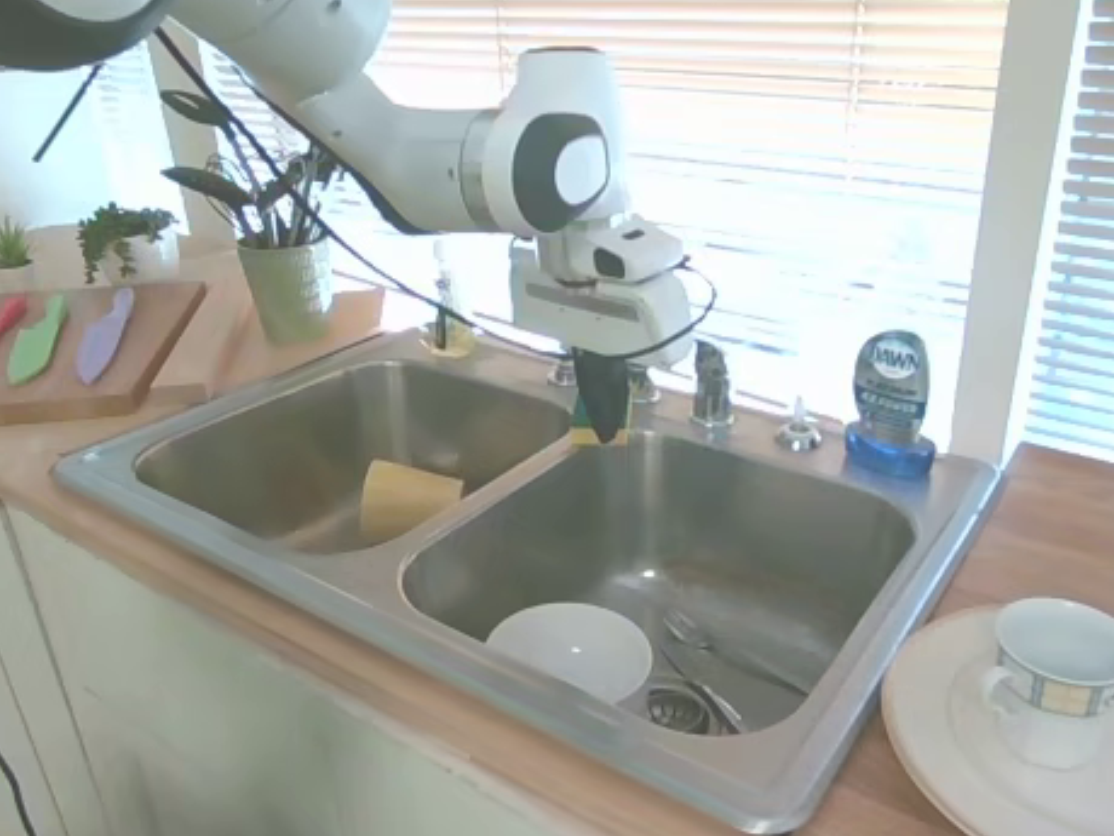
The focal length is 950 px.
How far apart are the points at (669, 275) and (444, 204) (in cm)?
19.2
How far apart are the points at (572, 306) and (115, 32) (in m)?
0.513
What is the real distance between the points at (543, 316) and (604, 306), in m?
0.083
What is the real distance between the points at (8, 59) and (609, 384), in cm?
56.2
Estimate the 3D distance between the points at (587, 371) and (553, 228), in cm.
19.4
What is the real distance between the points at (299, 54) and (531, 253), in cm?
38.7
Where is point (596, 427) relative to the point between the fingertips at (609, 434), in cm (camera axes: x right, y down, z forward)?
-1.1, -0.7, -1.0
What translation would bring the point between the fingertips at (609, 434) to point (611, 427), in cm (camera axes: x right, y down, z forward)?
0.2, -0.7, -1.7
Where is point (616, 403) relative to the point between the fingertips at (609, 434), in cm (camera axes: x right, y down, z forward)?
0.7, -2.9, -2.7
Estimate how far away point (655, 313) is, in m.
0.761
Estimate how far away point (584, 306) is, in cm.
82.9
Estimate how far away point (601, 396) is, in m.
0.868
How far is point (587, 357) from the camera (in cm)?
86.1
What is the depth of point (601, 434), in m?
0.890
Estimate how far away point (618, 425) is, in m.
0.891
